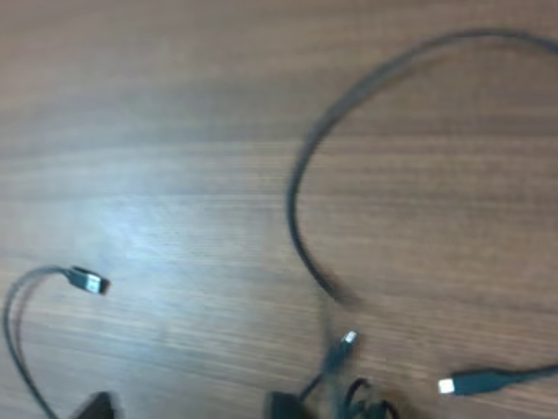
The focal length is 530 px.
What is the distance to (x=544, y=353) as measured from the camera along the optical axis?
29.4 cm

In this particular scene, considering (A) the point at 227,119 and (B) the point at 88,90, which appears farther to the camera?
(B) the point at 88,90

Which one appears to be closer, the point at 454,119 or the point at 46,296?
the point at 454,119

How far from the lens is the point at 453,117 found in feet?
1.128

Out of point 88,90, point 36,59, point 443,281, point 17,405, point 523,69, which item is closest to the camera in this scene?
point 443,281

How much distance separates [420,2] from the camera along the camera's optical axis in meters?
0.372

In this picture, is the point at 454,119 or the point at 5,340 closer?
the point at 454,119

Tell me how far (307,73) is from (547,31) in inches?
5.72

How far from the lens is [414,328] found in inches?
12.41

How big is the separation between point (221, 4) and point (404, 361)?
301 mm

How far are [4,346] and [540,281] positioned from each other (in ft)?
1.257

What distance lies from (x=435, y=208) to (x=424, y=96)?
0.074 m

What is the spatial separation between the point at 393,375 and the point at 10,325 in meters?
0.300

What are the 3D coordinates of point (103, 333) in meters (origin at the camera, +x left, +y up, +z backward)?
(0.131, -0.093, -0.376)

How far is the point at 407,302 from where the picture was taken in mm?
320

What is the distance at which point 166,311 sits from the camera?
14.39 inches

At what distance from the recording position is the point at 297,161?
367mm

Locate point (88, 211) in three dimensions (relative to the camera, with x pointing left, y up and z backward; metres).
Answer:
(0.155, -0.002, -0.410)

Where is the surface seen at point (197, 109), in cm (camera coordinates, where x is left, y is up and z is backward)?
(6.4, 7.7, -40.5)

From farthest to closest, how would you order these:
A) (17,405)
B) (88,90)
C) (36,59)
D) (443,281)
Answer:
(36,59)
(88,90)
(17,405)
(443,281)

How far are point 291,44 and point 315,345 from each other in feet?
0.705

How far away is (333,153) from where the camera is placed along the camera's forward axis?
36.0 cm

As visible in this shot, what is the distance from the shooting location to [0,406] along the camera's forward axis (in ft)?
1.263
